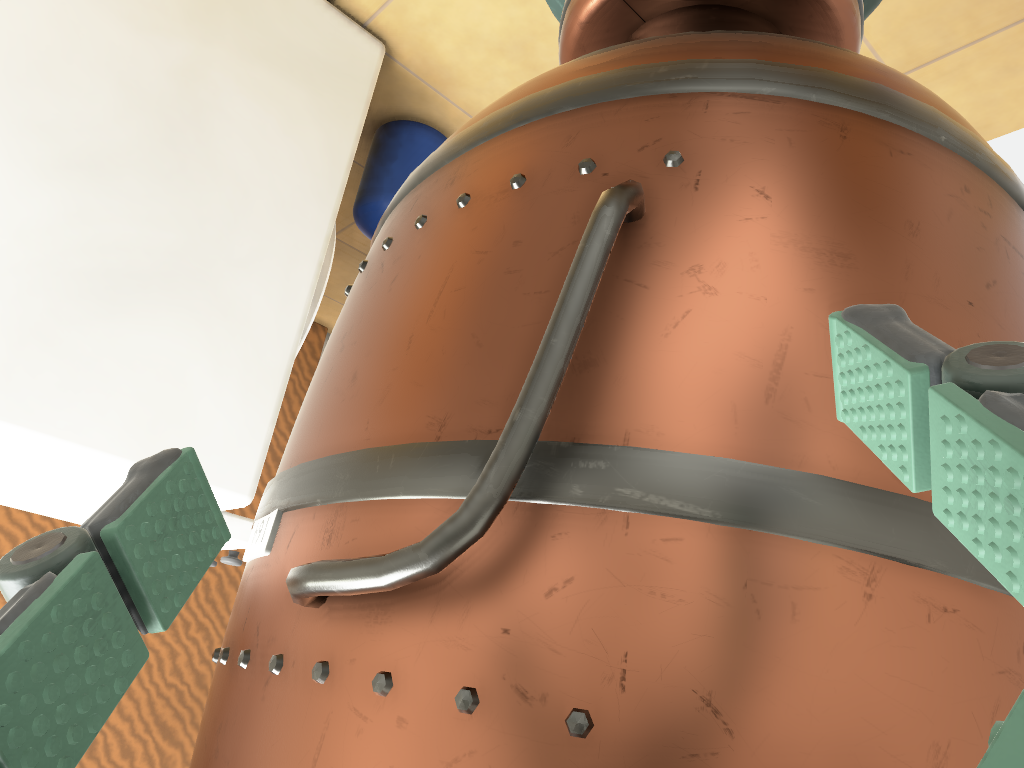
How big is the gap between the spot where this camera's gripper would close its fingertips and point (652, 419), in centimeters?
7.9

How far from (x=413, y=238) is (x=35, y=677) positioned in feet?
0.858

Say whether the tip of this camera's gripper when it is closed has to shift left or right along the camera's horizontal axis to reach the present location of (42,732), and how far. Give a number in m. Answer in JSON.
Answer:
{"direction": "left", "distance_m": 0.069}

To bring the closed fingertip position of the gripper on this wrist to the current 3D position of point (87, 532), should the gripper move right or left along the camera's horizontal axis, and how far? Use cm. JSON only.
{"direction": "left", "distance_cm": 7.8}

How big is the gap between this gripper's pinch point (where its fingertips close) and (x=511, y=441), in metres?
0.053

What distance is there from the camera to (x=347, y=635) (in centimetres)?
25.2

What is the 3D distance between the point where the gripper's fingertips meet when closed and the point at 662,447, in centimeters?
7.7

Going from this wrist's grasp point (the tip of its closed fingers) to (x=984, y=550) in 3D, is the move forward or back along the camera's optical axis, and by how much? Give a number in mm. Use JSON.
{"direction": "back", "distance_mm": 55}

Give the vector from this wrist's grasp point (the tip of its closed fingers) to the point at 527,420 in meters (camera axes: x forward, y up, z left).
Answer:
(0.055, 0.000, -0.005)

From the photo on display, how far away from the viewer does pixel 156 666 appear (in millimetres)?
2262

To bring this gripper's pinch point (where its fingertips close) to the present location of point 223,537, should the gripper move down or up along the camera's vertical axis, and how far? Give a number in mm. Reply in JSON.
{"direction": "down", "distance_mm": 25}

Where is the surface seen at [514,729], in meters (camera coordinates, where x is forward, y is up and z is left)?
(0.209, -0.093, -0.001)

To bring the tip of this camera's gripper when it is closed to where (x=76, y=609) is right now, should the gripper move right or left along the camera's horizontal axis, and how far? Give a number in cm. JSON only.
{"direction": "left", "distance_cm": 7.1}

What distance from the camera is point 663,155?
28.9 centimetres

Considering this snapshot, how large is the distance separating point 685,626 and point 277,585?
6.43 inches

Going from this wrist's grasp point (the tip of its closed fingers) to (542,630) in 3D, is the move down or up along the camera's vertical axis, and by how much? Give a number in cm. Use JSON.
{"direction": "down", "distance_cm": 5.9}

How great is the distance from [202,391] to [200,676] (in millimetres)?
1538

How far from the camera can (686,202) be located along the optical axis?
0.274 meters

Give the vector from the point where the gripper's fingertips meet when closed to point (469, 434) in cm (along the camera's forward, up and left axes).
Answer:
(8.9, -0.7, 1.4)

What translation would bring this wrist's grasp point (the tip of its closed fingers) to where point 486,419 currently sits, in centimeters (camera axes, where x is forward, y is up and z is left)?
(8.8, -0.2, 0.8)
